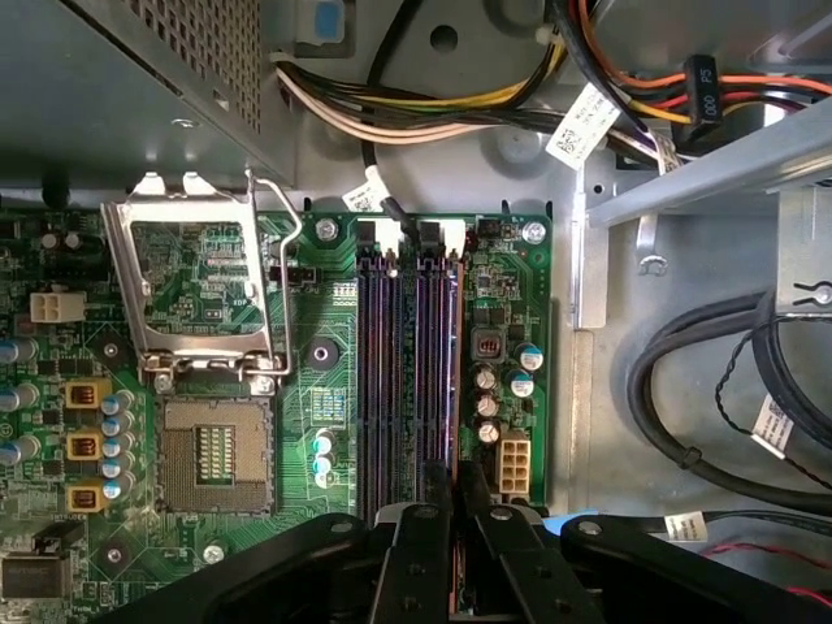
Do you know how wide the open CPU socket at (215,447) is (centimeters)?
around 3.9 centimeters
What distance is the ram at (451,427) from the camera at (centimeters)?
around 17.0 centimeters
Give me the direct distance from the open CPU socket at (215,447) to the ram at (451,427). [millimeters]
around 85 millimeters
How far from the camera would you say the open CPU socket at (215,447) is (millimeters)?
around 182 millimeters
